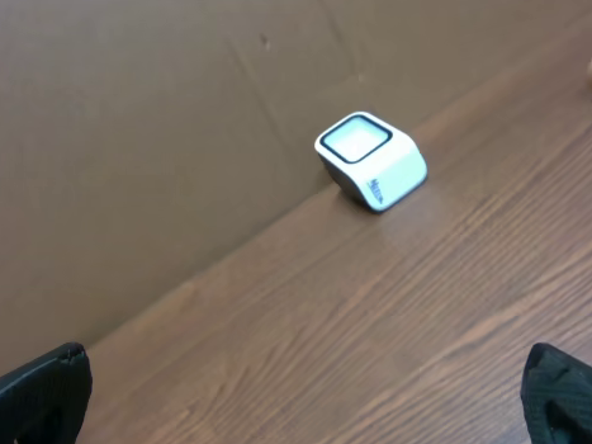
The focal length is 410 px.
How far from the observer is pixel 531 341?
276 mm

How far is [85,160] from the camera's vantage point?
1.821 feet

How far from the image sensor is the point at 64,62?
510mm

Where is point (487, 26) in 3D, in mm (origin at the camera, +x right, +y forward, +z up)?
(304, 644, 311)

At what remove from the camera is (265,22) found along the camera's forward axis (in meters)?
0.556

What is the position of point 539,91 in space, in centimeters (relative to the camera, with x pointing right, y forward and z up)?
(32.7, 54.4, 17.5)

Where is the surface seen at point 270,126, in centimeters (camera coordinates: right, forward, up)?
(-3.7, 60.4, 14.0)

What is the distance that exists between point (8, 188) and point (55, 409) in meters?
0.572

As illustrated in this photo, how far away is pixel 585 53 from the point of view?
565 millimetres

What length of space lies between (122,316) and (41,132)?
291 mm

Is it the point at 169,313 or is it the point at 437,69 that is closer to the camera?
the point at 169,313

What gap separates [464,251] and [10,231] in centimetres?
57.5

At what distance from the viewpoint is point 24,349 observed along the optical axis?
617mm

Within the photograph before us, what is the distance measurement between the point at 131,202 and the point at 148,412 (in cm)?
29.1

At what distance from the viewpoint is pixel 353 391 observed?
0.318 metres

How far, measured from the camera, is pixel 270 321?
17.44 inches

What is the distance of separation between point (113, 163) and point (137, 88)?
107mm

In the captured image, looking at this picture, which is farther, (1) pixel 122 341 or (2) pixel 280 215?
(2) pixel 280 215

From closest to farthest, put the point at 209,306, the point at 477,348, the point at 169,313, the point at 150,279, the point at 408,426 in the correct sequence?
the point at 408,426 < the point at 477,348 < the point at 209,306 < the point at 169,313 < the point at 150,279

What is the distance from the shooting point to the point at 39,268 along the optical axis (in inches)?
23.06

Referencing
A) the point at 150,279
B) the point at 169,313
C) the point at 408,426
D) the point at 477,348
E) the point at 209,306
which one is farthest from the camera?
the point at 150,279

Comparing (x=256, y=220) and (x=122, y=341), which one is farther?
(x=256, y=220)

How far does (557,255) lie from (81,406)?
343 millimetres
